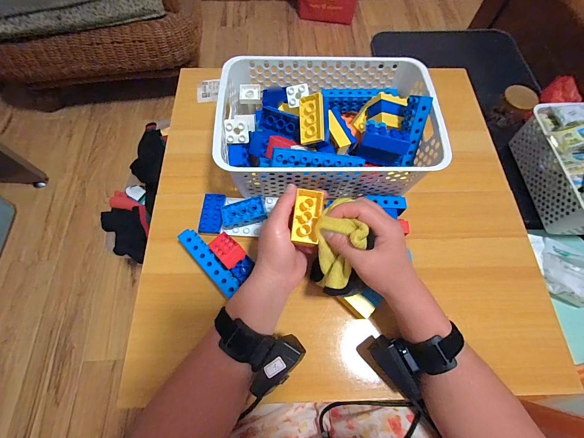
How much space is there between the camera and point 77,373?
774mm

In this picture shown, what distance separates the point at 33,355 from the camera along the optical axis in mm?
785

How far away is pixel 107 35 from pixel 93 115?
367 mm

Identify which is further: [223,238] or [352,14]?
[352,14]

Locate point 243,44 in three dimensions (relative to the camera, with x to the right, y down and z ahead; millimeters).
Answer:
(-243, -868, 1370)

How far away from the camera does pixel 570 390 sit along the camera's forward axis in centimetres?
36.4

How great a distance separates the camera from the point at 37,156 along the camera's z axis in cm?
105.6

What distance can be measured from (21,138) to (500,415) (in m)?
1.615

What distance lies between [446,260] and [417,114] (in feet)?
0.730

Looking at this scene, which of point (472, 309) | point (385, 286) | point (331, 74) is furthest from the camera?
point (331, 74)

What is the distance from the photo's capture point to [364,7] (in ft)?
5.100

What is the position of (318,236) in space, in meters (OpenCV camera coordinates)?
(0.031, 0.020, 0.317)

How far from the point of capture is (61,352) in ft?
2.610

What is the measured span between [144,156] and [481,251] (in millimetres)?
736

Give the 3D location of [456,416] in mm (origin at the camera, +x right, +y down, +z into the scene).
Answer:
(183, 221, 308)

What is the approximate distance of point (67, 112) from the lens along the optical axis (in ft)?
3.763

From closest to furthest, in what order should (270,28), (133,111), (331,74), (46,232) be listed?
(331,74)
(46,232)
(133,111)
(270,28)

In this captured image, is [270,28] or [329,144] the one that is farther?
[270,28]

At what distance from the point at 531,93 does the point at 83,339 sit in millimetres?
1371

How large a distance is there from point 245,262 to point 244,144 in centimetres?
16.8

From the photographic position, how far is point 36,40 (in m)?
0.872

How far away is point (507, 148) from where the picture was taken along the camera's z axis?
0.749 meters

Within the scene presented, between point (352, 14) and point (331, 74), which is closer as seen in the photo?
point (331, 74)
